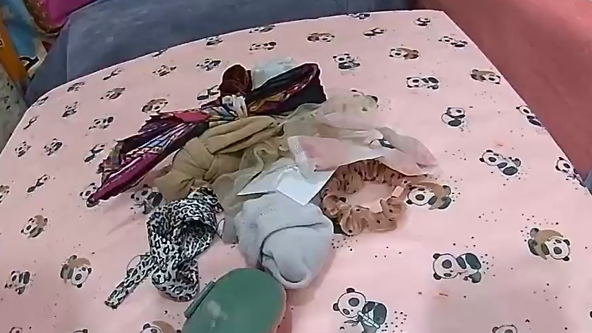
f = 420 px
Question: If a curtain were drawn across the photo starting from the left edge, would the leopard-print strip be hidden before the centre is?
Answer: yes

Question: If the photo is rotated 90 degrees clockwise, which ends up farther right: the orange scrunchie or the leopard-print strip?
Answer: the orange scrunchie

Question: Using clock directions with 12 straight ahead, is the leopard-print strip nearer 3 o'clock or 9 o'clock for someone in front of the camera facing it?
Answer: 3 o'clock

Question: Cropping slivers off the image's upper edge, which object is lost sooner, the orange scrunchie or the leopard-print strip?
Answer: the orange scrunchie

